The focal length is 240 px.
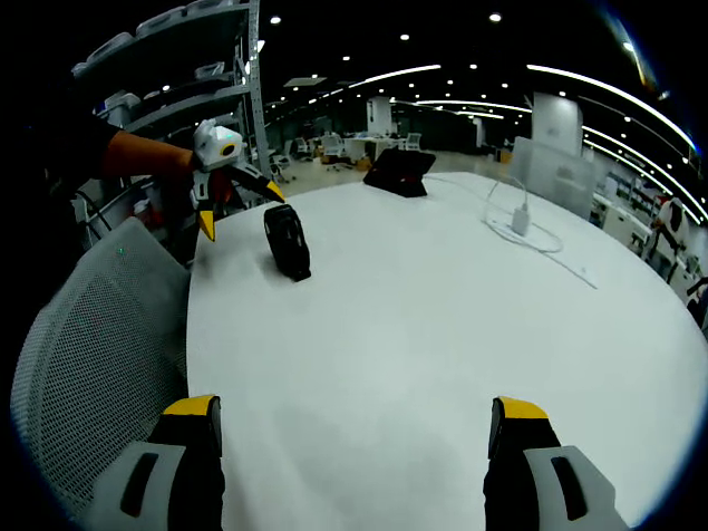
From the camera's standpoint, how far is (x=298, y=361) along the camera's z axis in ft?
0.655

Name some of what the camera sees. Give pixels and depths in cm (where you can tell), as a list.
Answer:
- tape measure [287,241]: 30.7 cm
- grey mesh chair [98,355]

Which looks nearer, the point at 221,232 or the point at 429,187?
the point at 221,232

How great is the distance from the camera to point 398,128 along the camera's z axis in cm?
458.9

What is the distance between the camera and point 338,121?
476.7 cm

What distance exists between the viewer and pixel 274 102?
13.653 feet

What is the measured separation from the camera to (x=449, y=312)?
23.6 centimetres

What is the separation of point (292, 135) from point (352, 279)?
550.9 centimetres

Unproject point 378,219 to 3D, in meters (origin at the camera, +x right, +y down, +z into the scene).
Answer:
(0.046, -0.088, 0.441)

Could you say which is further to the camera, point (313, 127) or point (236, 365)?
point (313, 127)

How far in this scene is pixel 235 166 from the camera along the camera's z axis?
0.340 meters

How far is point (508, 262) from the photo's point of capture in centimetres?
30.5

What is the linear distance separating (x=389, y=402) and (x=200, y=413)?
0.139 m

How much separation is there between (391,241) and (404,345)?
194 mm

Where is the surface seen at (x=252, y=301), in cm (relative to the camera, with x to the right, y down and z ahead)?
(-12.6, 4.3, 27.1)

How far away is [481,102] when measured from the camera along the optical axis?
378.0 centimetres

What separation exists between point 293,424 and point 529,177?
1.259m

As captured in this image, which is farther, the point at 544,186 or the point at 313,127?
the point at 313,127
